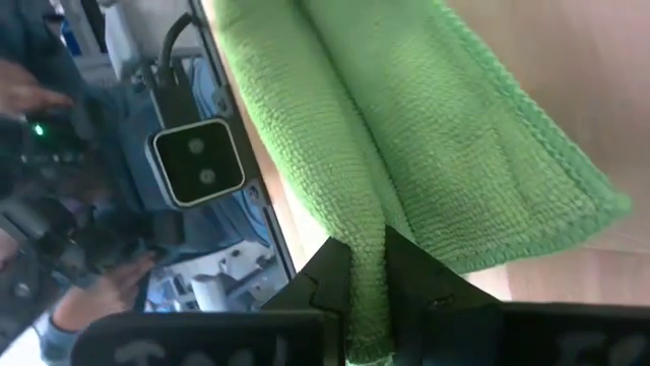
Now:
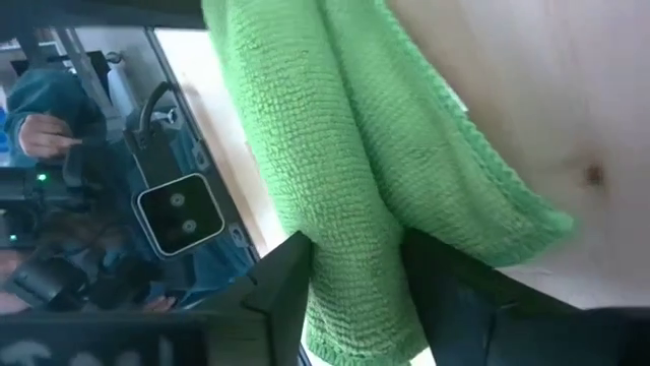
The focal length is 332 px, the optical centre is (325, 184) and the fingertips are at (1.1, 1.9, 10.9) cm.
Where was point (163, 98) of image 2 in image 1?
[184, 33]
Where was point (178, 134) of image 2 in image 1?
[199, 75]
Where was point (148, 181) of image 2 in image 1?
[165, 123]
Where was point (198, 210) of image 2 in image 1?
[217, 161]
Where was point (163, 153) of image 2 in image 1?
[182, 93]
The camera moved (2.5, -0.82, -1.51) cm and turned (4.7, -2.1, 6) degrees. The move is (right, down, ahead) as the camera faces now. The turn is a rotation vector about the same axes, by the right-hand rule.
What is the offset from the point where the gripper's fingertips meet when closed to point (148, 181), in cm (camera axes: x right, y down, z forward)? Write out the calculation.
Same point in image 1: (165, 123)
Lens distortion: small
With the camera's turn undone = (165, 123) rotated by (-4.7, 2.1, -6) degrees = (177, 167)
Disparity in x = 177 − 148 = 29 px
Pixels from centre = 177 − 325 = -148 px
Depth = (focal length × move right − pixels from centre × move ahead) ÷ disparity = (332 × 2.5 − (-148) × (-1.51)) ÷ 29 = (830 − 223.48) ÷ 29 = 606.52 ÷ 29 = 20.9 cm
Right of the camera = (x − centre x) × depth ÷ focal length = (148 − 325) × 20.9 ÷ 332 = -11.1 cm
Down from the camera = (y − centre y) × depth ÷ focal length = (181 − 184) × 20.9 ÷ 332 = -0.2 cm
From the fingertips = (right, down, depth) − fingertips = (-11.1, -0.2, 20.9) − (1.1, 1.9, 10.9) = (-12.2, -2.1, 10.0) cm
Would closing now pinch that exact spot? no
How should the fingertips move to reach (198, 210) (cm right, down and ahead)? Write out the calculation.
Same point in image 1: (217, 161)
Lens distortion: small
With the camera's turn undone = (217, 161) rotated by (-4.7, 2.1, -6) degrees = (230, 199)
Disparity in x = 230 − 198 = 32 px
Pixels from centre = 230 − 325 = -95 px
Depth = (focal length × move right − pixels from centre × move ahead) ÷ disparity = (332 × 2.5 − (-95) × (-1.51)) ÷ 32 = (830 − 143.45) ÷ 32 = 686.55 ÷ 32 = 21.5 cm
Right of the camera = (x − centre x) × depth ÷ focal length = (198 − 325) × 21.5 ÷ 332 = -8.2 cm
Down from the camera = (y − centre y) × depth ÷ focal length = (210 − 184) × 21.5 ÷ 332 = 1.7 cm
From the fingertips = (right, down, depth) − fingertips = (-8.2, 1.7, 21.5) − (1.1, 1.9, 10.9) = (-9.3, -0.2, 10.6) cm
Would closing now pinch that exact spot? no
